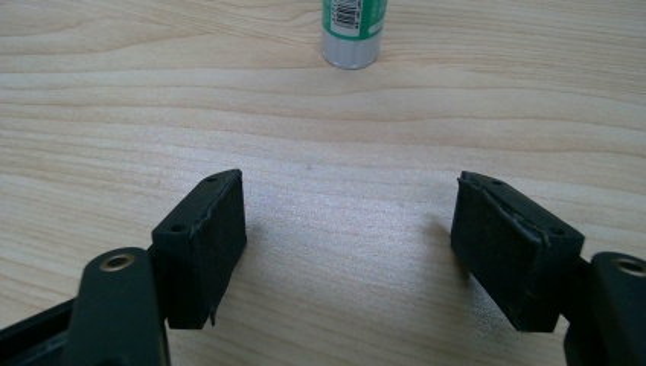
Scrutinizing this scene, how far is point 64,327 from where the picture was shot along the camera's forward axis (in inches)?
2.28

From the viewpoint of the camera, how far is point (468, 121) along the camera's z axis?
0.420ft

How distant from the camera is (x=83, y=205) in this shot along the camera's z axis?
0.362 feet

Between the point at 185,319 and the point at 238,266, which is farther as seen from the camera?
the point at 238,266

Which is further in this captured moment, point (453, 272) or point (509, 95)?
point (509, 95)

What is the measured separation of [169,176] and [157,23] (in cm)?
8.6

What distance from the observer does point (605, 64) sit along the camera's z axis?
14.3 centimetres

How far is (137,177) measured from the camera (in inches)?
4.55

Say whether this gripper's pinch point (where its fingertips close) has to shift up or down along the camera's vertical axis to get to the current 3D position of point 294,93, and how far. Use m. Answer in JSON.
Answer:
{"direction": "up", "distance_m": 0.043}

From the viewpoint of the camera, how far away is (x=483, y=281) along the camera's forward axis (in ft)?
0.257

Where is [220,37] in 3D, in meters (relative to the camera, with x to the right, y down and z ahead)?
(-0.047, -0.066, 0.150)

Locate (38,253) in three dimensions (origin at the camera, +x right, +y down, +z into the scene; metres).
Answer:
(-0.089, 0.022, 0.103)

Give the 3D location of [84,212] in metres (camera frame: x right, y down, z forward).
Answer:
(-0.079, 0.010, 0.109)

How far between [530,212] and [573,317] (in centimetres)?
2.1

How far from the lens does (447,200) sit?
0.112 metres

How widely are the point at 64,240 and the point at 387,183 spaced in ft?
0.350

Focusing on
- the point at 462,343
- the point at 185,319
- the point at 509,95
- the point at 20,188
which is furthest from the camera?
the point at 509,95

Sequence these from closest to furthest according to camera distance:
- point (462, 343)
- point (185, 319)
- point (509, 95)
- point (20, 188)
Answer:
point (185, 319), point (462, 343), point (20, 188), point (509, 95)

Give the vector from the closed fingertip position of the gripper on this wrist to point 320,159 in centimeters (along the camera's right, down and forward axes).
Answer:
(-0.9, -1.5, 0.7)

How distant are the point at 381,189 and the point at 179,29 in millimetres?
120

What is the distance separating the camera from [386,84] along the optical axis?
0.137 metres

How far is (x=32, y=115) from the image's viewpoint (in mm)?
129

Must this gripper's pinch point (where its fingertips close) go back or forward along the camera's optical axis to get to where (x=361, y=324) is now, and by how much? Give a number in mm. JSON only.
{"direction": "back", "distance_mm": 19}

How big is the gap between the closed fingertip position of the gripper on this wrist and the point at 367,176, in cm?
1.2

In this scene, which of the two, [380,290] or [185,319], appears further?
[380,290]

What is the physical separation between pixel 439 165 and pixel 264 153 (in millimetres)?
63

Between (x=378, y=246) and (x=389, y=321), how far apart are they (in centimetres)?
2.2
